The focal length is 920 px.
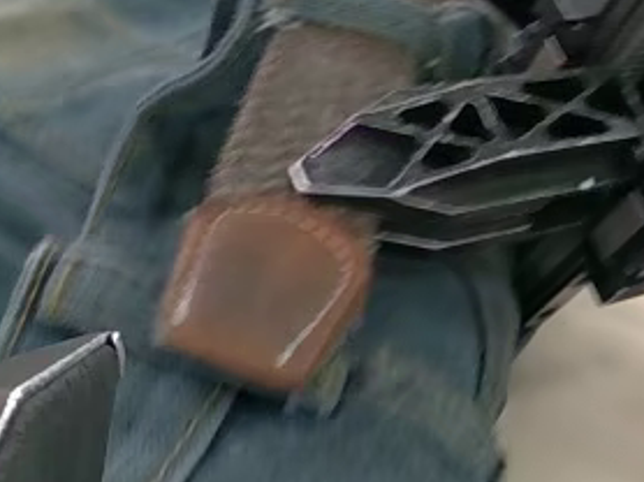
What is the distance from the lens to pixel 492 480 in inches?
6.41

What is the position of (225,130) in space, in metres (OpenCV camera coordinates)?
(-0.023, -0.026, 0.225)

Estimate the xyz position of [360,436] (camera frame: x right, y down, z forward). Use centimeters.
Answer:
(0.7, 3.5, 16.1)

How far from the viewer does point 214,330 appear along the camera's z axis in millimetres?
159

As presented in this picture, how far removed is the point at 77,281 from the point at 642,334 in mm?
169

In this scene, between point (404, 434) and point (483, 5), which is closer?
point (404, 434)

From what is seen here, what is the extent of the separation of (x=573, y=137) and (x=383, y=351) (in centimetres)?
6.1

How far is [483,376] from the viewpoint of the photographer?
0.587 ft

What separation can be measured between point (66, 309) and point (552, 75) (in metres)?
0.113

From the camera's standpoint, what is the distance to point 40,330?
0.182 meters

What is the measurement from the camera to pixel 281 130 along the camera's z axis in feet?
0.613

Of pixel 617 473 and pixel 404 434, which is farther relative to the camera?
pixel 617 473

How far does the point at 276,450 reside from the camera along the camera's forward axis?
0.516 feet

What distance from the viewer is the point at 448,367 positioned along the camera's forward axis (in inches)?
6.93

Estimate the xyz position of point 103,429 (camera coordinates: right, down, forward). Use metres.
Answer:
(-0.023, 0.020, 0.096)

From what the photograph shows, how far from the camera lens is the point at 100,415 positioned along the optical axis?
0.095 metres

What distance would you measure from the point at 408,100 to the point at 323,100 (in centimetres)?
1.9

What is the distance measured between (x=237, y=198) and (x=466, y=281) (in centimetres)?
5.2

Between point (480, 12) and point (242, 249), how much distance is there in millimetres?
101

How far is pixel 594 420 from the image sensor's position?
22.8 cm
